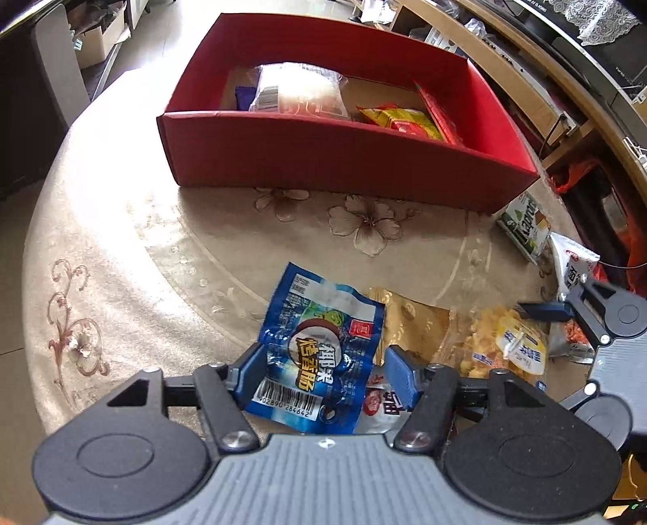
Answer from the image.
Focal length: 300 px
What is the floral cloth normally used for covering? Tables
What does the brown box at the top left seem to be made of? Cardboard
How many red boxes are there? Just one
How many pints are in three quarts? There are six pints in three quarts.
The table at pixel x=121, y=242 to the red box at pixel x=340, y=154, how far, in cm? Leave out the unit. 15.7
